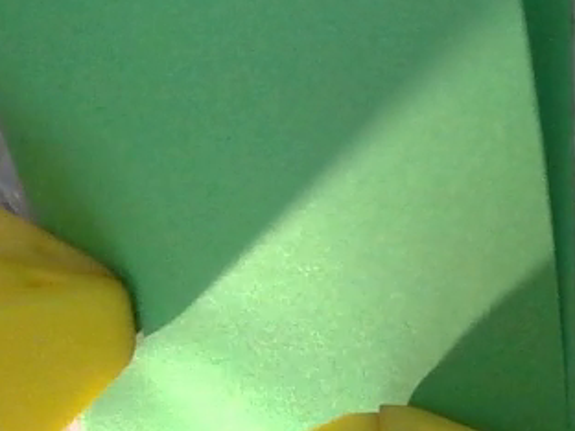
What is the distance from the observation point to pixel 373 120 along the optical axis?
0.268 feet

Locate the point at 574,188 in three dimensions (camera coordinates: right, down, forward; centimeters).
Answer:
(2.9, -0.3, 7.0)

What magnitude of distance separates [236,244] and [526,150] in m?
0.046

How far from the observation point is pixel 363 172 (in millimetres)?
85

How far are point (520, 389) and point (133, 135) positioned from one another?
6.7 cm

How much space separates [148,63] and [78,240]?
0.135ft

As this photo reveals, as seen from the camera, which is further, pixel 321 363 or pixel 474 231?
pixel 321 363

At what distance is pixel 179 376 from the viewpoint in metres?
0.123

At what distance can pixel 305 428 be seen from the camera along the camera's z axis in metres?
0.105

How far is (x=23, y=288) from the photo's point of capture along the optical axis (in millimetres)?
114

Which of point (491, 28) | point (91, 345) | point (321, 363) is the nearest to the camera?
point (491, 28)

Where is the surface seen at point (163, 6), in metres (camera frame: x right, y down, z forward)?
(-0.017, -0.028, 0.099)

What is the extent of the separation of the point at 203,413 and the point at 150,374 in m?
0.013

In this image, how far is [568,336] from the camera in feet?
0.246

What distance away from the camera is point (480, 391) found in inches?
3.26

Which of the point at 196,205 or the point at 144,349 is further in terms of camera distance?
the point at 144,349

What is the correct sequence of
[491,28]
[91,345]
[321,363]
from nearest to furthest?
[491,28] < [321,363] < [91,345]

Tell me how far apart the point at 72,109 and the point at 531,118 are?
7.8cm

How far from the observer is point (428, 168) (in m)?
0.079

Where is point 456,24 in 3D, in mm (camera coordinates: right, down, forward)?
(17, -20, 72)

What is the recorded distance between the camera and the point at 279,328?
0.103 m
